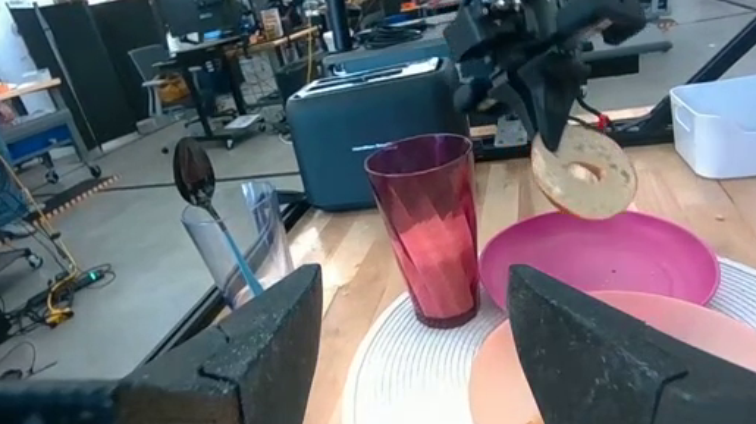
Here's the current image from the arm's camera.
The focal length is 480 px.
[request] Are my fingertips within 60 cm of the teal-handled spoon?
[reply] yes
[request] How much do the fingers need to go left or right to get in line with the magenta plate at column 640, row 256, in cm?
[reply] 24.1 right
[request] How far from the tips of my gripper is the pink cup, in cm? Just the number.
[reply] 27.2
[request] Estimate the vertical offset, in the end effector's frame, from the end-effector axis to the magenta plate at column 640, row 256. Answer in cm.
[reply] 14.5 down
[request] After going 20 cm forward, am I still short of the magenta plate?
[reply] yes
